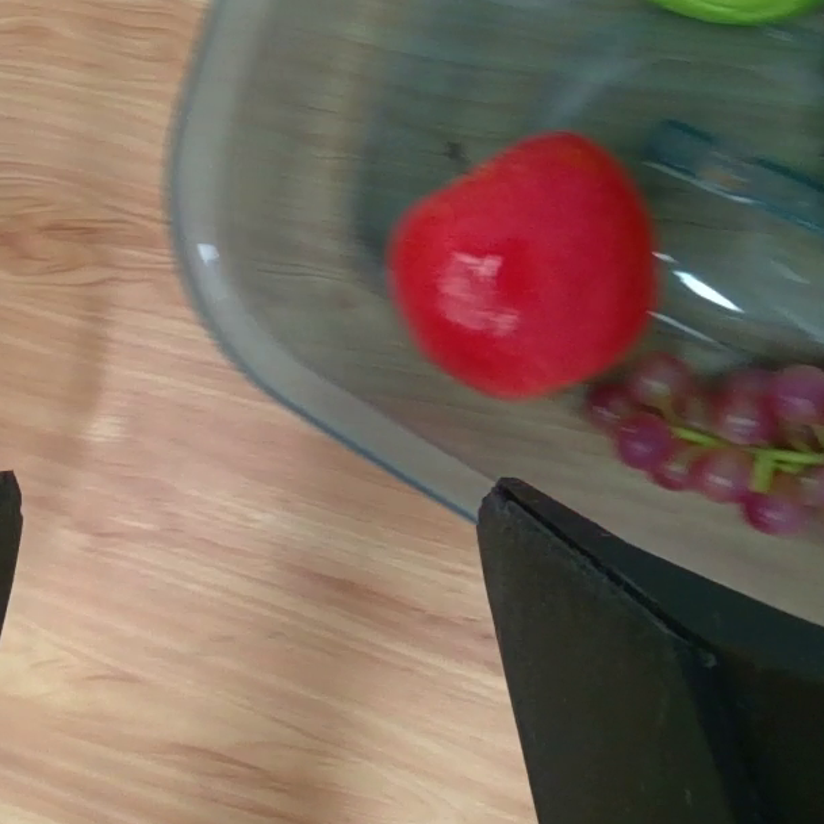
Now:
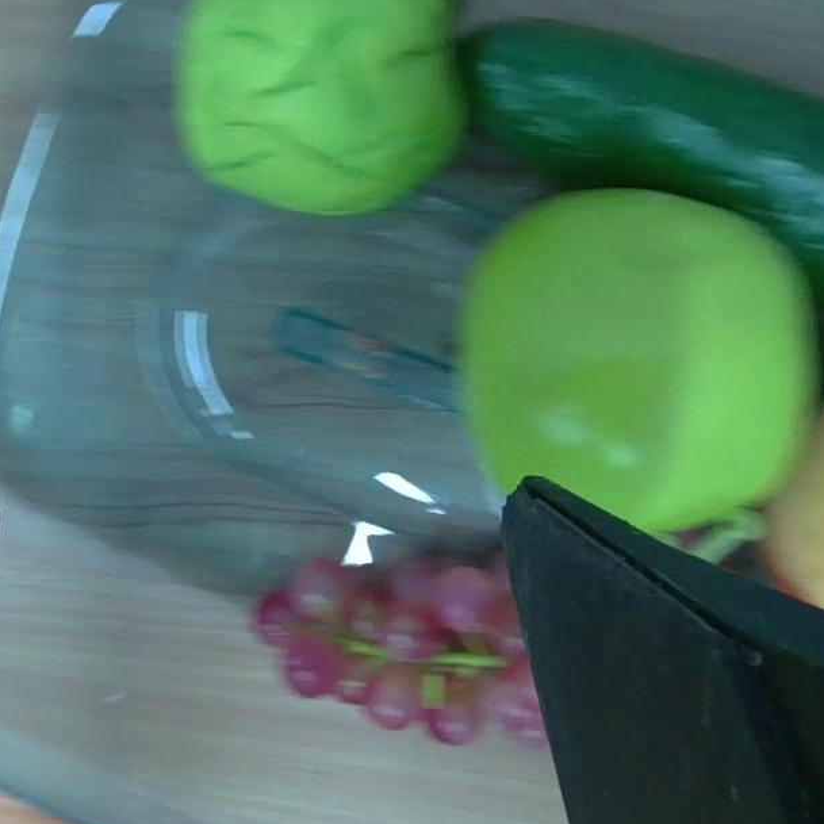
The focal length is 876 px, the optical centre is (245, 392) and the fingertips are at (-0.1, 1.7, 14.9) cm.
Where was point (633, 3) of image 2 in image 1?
out of view
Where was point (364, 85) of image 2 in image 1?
out of view
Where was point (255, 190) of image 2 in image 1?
out of view
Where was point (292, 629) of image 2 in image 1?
[625, 414]
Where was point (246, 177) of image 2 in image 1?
out of view
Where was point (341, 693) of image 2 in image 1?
[663, 475]
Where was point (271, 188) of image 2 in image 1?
out of view
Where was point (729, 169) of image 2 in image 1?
out of view
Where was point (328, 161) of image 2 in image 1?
out of view
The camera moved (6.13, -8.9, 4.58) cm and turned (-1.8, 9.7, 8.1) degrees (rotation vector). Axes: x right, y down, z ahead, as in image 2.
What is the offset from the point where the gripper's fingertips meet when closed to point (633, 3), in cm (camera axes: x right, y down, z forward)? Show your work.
Same point in image 1: out of view, so can't triangulate
Estimated depth ≈ 23.9 cm
Right of the camera = (x - centre x) × depth / focal length = (633 - 245) × 23.9 / 876 = 10.6 cm
Down from the camera = (y - centre y) × depth / focal length = (3 - 392) × 23.9 / 876 = -10.6 cm
Offset = (right, down, depth) - fingertips = (10.6, -10.6, 23.9) - (-0.1, 1.7, 14.9) = (10.7, -12.3, 9.0) cm
Is that point where the fingertips would close? no
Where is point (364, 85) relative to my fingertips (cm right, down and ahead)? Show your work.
Same point in image 1: out of view, so can't triangulate
Estimated depth ≈ 18.9 cm
Right of the camera = (x - centre x) × depth / focal length = (364 - 245) × 18.9 / 876 = 2.6 cm
Down from the camera = (y - centre y) × depth / focal length = (85 - 392) × 18.9 / 876 = -6.6 cm
Offset = (right, down, depth) - fingertips = (2.6, -6.6, 18.9) - (-0.1, 1.7, 14.9) = (2.7, -8.3, 4.0) cm
Is that point where the fingertips would close? no
